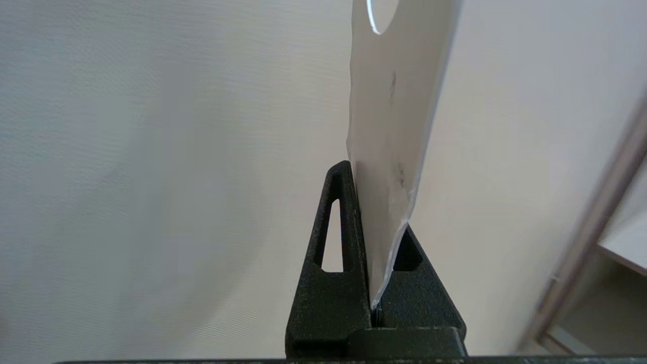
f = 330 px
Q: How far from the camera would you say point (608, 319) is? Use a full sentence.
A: Point (608, 319) lies at roughly 98.6 centimeters from the camera.
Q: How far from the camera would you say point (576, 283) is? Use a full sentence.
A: Point (576, 283) lies at roughly 82.1 centimeters from the camera.
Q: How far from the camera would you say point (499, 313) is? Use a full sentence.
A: Point (499, 313) lies at roughly 65.3 centimeters from the camera.
